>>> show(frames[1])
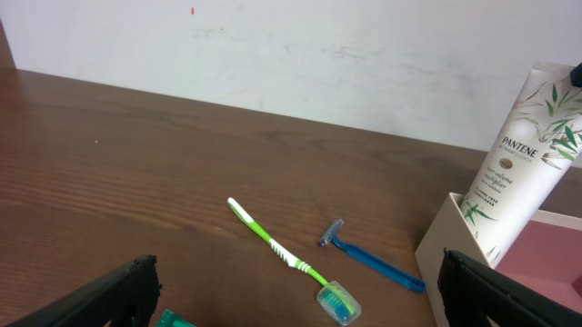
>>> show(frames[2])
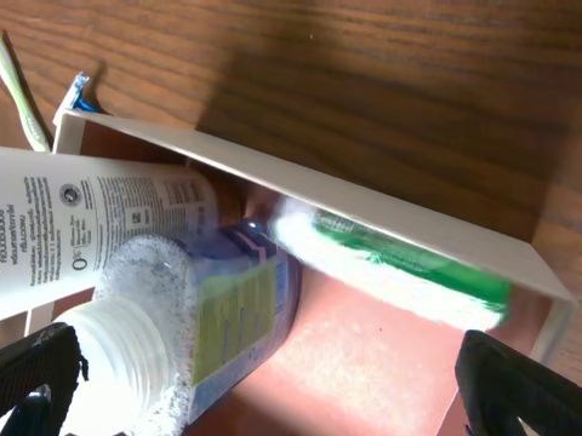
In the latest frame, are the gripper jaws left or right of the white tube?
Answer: right
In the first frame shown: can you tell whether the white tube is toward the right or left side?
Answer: right
